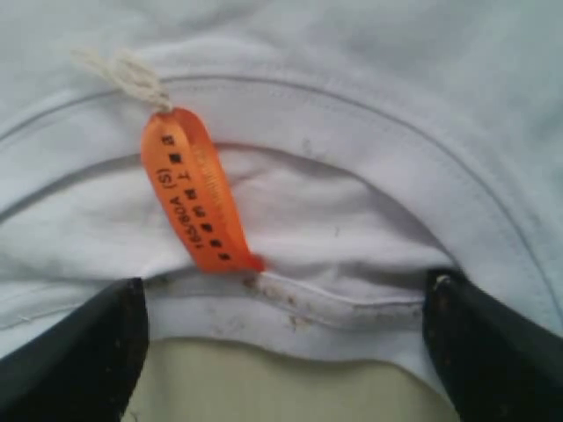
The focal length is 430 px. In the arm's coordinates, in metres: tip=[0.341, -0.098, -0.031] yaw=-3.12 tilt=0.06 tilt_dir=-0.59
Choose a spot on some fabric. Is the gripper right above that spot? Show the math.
Fabric: at (385, 131)
Where the gripper would land: (285, 306)
Error right in the picture: about 0.023 m
Error up in the picture: about 0.050 m
Picture right, in the arm's axes = (cos(yaw), sin(yaw)) = (cos(-3.12), sin(-3.12)) = (-1.000, -0.022)
Picture up, in the arm's axes = (-sin(yaw), cos(yaw)) = (0.022, -1.000)
Move = error right * picture right + error up * picture up = 0.023 * (-1.000, -0.022) + 0.050 * (0.022, -1.000) = (-0.022, -0.051) m
New position = tip + move = (0.341, -0.098) + (-0.022, -0.051) = (0.319, -0.149) m
Distance to move = sqrt((-0.022)^2 + (-0.051)^2) = 0.056 m
Lined up (within 0.02 m)? 0.056 >= 0.02, so no
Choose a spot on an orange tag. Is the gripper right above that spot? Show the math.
Orange tag: at (179, 153)
Where the gripper would land: (285, 306)
Error right in the picture: about -0.024 m
Error up in the picture: about 0.046 m
Picture right, in the arm's axes = (cos(yaw), sin(yaw)) = (cos(-3.12), sin(-3.12)) = (-1.000, -0.022)
Picture up, in the arm's axes = (-sin(yaw), cos(yaw)) = (0.022, -1.000)
Move = error right * picture right + error up * picture up = -0.024 * (-1.000, -0.022) + 0.046 * (0.022, -1.000) = (0.025, -0.045) m
New position = tip + move = (0.341, -0.098) + (0.025, -0.045) = (0.366, -0.143) m
Distance to move = sqrt(0.025^2 + (-0.045)^2) = 0.051 m
Lined up (within 0.02 m)? 0.051 >= 0.02, so no
